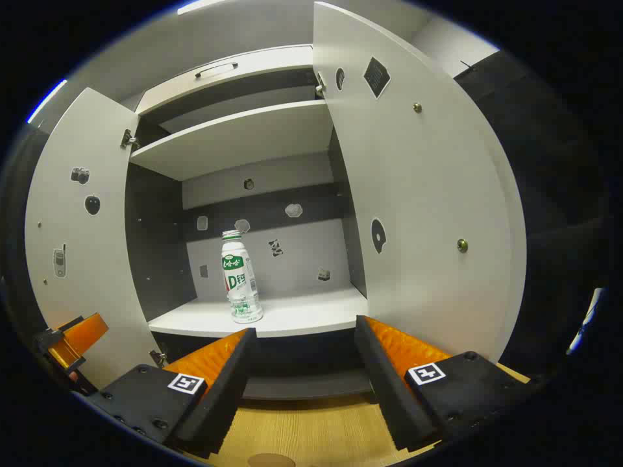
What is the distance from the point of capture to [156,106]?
327 millimetres

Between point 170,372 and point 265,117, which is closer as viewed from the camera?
point 170,372

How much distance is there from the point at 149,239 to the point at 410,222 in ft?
1.792

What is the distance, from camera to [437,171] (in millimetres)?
108

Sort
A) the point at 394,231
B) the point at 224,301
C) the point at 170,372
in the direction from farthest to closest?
1. the point at 224,301
2. the point at 394,231
3. the point at 170,372

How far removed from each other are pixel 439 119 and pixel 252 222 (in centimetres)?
59.1

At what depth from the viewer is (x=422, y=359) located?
76mm

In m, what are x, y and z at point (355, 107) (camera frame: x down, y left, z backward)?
(-0.180, -0.058, -0.211)

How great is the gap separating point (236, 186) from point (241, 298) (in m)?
0.417

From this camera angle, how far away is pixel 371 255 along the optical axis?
28.2 centimetres

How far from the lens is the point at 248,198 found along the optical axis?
0.618 metres

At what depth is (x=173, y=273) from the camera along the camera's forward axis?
489 millimetres

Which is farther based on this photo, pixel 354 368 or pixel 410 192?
pixel 354 368

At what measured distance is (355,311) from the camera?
1.247ft

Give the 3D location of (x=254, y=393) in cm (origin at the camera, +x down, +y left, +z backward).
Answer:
(46.0, 13.7, -35.7)

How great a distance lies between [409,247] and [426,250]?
0.029m

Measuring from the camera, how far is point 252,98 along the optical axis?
44.7 cm

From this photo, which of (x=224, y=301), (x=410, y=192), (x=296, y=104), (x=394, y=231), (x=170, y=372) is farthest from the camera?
(x=224, y=301)

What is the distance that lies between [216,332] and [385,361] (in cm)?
36.4

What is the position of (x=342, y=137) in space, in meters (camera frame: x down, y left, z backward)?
(-0.179, -0.054, -0.305)

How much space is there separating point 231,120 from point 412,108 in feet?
1.220

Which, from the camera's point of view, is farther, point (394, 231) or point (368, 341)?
point (394, 231)

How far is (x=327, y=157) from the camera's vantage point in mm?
628
